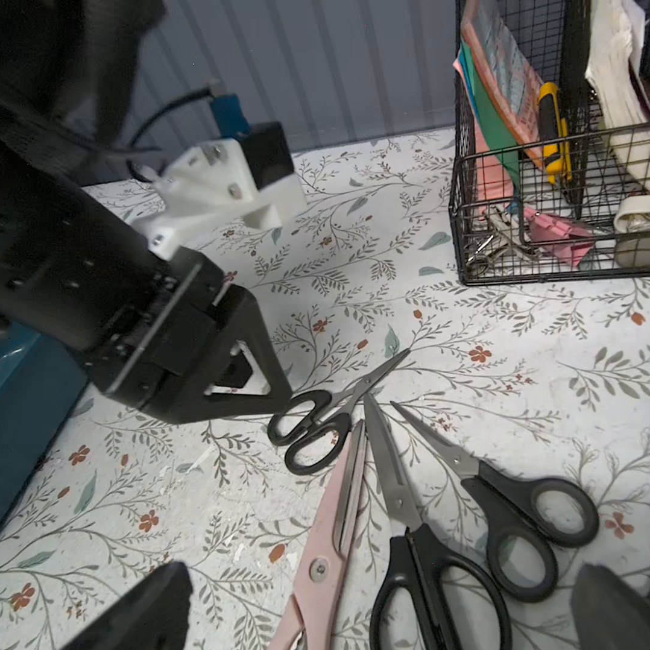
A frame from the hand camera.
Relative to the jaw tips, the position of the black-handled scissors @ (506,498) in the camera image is higher.
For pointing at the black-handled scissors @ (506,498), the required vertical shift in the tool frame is down.
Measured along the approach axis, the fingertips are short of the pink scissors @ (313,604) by 8 centimeters.
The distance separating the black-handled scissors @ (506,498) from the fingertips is 15 centimeters.
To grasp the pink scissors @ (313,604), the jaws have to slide left.
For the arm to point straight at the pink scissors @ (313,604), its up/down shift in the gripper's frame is 12 centimeters down.
